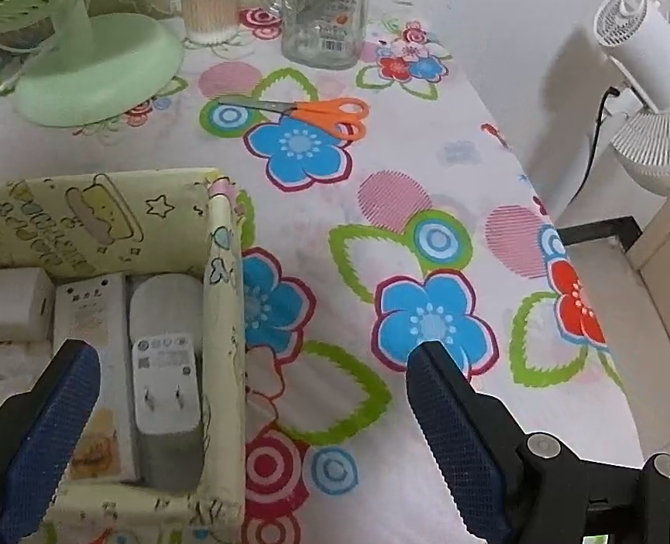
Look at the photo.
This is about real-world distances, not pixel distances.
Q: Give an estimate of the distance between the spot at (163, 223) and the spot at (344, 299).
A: 12.0 cm
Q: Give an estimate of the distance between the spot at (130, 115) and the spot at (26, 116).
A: 10.7 cm
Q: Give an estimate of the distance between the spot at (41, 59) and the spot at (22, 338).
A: 29.7 cm
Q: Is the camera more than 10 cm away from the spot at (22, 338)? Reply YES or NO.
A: YES
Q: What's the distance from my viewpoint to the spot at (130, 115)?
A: 36.2 cm
